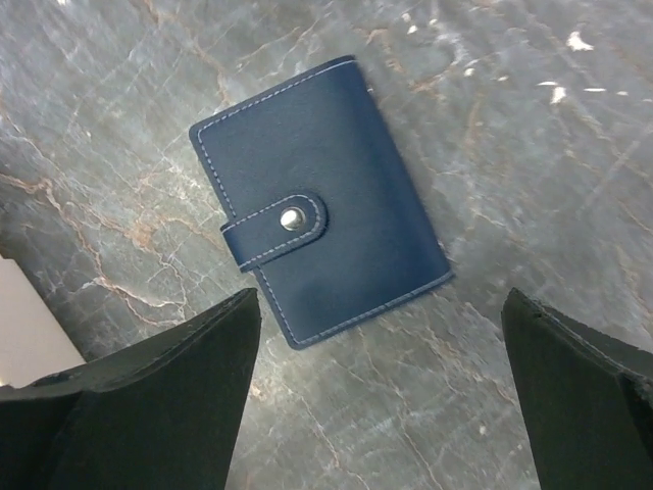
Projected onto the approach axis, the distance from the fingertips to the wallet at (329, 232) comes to 3.8 centimeters.
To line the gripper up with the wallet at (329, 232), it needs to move 2.2 centimeters left.
